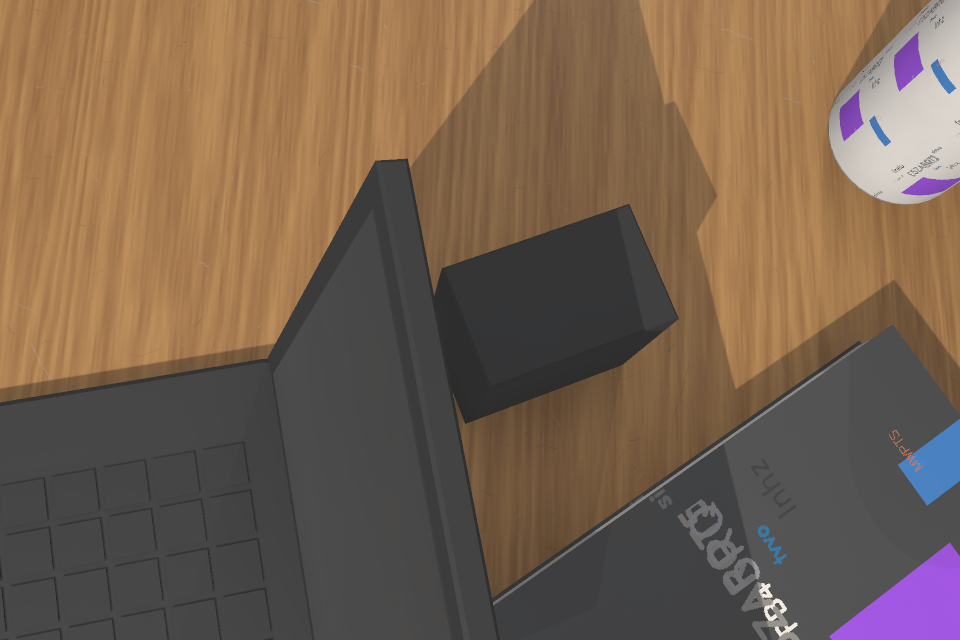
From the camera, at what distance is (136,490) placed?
0.419 metres

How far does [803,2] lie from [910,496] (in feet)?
0.783

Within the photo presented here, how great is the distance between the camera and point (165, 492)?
0.420 meters

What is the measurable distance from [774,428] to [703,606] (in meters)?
0.076

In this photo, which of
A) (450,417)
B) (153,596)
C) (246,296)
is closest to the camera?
(450,417)

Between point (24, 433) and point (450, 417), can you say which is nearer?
point (450, 417)

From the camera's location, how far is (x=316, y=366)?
13.58 inches

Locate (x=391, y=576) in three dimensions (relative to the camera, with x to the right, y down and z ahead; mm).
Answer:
(-23, 67, 283)

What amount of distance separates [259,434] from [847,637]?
242 mm

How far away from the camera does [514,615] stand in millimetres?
405

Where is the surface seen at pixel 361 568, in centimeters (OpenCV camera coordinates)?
(-3.5, 7.2, 31.6)

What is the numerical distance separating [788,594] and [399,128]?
25.3 cm

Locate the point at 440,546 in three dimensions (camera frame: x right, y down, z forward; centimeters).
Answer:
(-0.9, 5.0, 24.0)

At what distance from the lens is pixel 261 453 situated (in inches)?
16.86

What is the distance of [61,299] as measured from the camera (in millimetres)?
446

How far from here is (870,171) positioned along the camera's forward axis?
0.478m

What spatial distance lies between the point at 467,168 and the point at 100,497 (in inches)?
8.06

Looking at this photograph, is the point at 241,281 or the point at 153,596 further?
the point at 241,281

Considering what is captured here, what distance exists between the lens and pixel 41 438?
42.0 centimetres

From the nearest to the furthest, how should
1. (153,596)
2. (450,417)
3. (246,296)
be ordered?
(450,417) → (153,596) → (246,296)

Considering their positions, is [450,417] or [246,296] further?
[246,296]

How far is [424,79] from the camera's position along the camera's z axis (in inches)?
19.17

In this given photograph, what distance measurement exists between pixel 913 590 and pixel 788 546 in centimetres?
5.2
